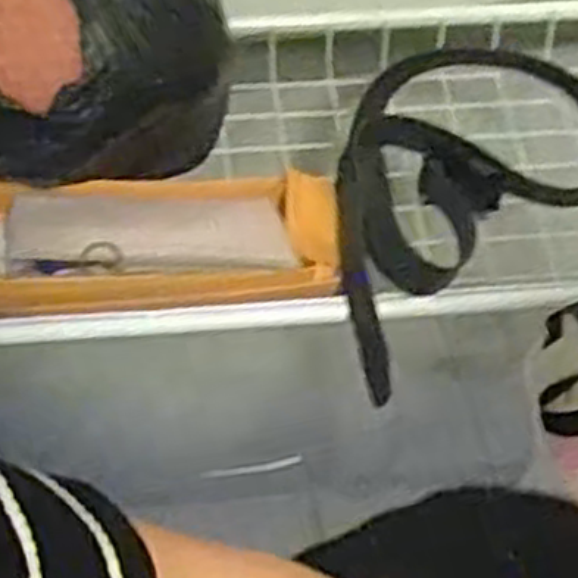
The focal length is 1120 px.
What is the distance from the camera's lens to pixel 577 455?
853 mm

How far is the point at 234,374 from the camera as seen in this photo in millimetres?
994

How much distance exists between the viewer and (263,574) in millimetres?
406

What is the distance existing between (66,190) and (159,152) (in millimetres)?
74

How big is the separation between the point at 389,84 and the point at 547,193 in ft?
0.561

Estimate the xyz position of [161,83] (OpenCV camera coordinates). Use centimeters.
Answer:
(-8.4, -13.6, 73.3)

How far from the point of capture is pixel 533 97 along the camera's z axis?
3.237 ft

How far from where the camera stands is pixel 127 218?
0.806 metres

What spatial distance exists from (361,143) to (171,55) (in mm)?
271

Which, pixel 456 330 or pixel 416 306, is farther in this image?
pixel 456 330

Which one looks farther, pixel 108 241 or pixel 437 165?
pixel 437 165

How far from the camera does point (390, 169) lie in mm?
947

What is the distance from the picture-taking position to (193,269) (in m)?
0.816

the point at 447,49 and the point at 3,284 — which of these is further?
the point at 447,49

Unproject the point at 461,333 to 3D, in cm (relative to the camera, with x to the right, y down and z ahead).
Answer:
(15.0, 3.8, 98.1)

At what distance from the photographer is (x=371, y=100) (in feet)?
3.170

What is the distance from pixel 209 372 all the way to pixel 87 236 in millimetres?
242

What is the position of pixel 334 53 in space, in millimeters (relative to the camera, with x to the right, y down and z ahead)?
(47, -241, 1141)

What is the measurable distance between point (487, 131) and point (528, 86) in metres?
0.056

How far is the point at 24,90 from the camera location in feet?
2.322

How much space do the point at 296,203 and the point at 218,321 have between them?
0.120m
